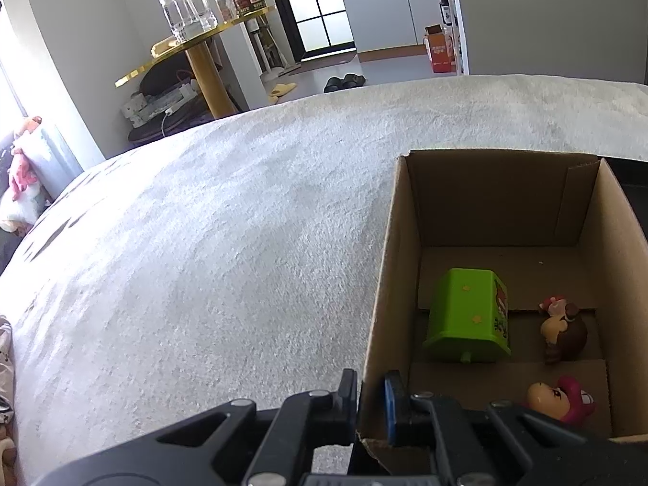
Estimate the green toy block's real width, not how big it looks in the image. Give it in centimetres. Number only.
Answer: 4.6
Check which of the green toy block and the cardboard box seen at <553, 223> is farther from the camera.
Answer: cardboard box
